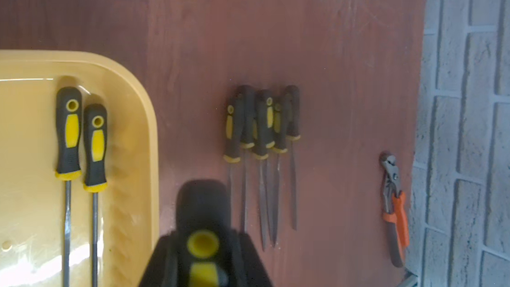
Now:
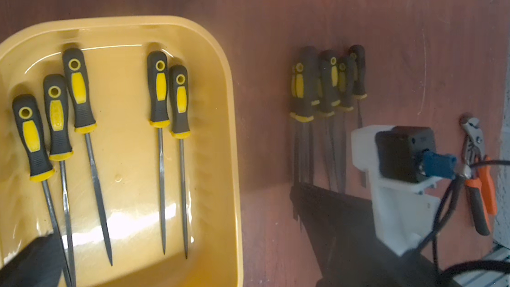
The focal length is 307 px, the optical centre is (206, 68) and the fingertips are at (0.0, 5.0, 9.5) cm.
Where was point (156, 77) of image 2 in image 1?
[66, 119]
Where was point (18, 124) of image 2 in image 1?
out of view
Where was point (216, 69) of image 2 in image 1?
[140, 114]
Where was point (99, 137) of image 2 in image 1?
out of view
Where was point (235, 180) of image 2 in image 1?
[154, 241]
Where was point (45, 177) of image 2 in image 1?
out of view
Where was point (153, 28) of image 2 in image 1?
[62, 63]
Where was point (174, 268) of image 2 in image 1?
out of view
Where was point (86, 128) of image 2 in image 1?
out of view
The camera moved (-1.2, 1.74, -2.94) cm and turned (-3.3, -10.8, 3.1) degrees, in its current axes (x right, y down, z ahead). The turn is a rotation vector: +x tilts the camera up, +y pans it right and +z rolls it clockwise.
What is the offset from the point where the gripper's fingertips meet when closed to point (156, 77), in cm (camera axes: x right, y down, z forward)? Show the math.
In image 1: (66, 119)
Lens distortion: small, but non-square pixels can throw off triangulation
Estimated depth ≈ 25.9 cm
Right of the camera = (x - centre x) · depth / focal length = (156 - 206) · 25.9 / 307 = -4.2 cm
Down from the camera = (y - centre y) · depth / focal length = (77 - 68) · 25.9 / 307 = 0.8 cm
From the fingertips = (right, down, depth) - fingertips = (-4.2, 0.8, 25.9) - (0.0, 5.0, 9.5) = (-4.2, -4.2, 16.4) cm
Between the fingers? no
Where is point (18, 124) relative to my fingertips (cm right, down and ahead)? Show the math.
In image 1: out of view, so can't triangulate
Estimated depth ≈ 21.9 cm
Right of the camera ≈ -13.4 cm
Down from the camera ≈ 3.8 cm
From the fingertips = (right, down, depth) - fingertips = (-13.4, 3.8, 21.9) - (0.0, 5.0, 9.5) = (-13.4, -1.2, 12.4) cm
Between the fingers? no
